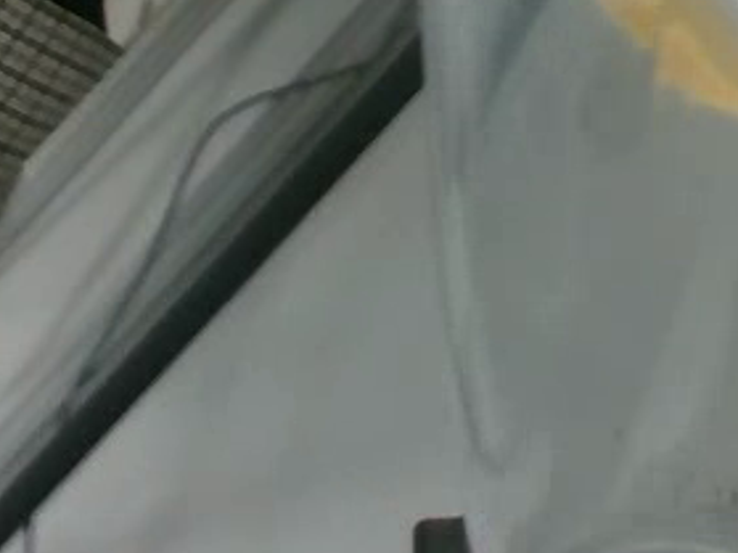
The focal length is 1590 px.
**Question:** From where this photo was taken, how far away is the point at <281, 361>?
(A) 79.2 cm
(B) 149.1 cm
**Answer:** (B) 149.1 cm

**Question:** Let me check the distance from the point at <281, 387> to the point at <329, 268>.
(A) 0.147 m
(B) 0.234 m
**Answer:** (A) 0.147 m

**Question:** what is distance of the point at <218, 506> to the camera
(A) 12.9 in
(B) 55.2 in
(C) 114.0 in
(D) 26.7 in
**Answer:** (B) 55.2 in

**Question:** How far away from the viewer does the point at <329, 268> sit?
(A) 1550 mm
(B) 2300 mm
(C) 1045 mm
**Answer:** (A) 1550 mm

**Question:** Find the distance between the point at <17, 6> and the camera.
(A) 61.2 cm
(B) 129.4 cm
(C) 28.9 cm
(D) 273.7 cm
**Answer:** (B) 129.4 cm

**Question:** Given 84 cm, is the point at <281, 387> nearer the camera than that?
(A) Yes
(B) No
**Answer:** (B) No

